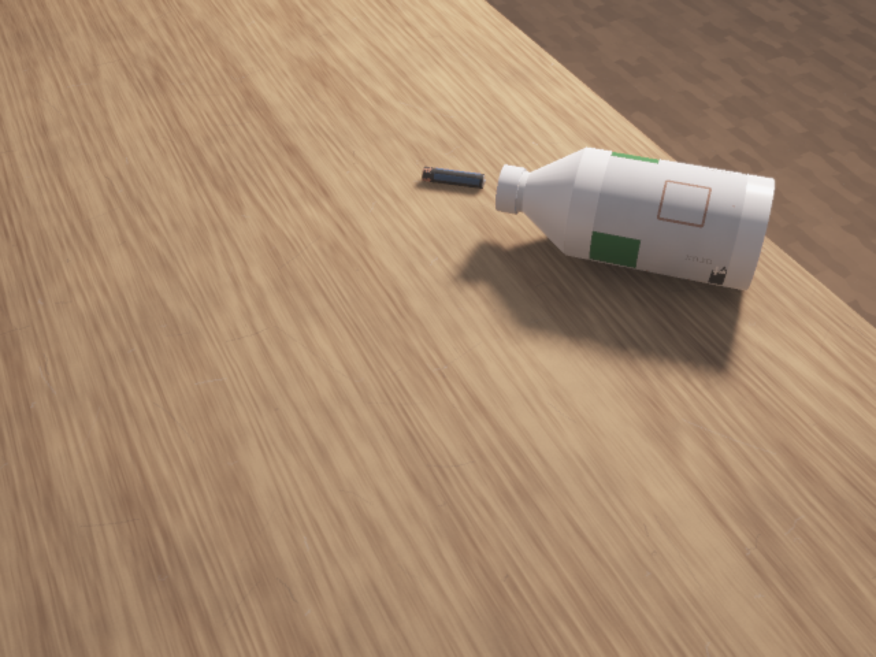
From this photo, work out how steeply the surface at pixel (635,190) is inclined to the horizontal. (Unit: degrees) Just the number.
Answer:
30
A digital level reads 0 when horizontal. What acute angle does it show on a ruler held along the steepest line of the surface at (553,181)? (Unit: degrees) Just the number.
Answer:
43
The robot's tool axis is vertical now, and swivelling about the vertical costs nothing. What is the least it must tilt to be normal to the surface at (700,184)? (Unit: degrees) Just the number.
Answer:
9
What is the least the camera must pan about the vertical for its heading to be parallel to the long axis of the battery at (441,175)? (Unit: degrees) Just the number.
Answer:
76
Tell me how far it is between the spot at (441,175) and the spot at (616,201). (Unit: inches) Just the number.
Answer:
5.9
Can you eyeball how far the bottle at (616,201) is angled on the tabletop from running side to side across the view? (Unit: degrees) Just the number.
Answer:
18
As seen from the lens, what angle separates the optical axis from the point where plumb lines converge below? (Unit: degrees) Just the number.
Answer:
44
